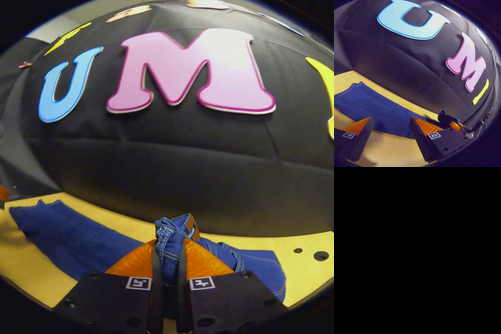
**Which one is closer up, the point at x=385, y=51 or the flat legs at x=369, y=104?**
flat legs at x=369, y=104

**At what distance from the camera does the point at x=334, y=97 appear, in inches? Leave out the unit.**
5.1

**Does the cuffs at x=357, y=84 fall at a range of less than 5in from the camera? Write 1 for yes and 0 for no.**
0

**Estimate the camera's range to the point at x=451, y=106. Answer in inches. Leave out the unit.**
19.8

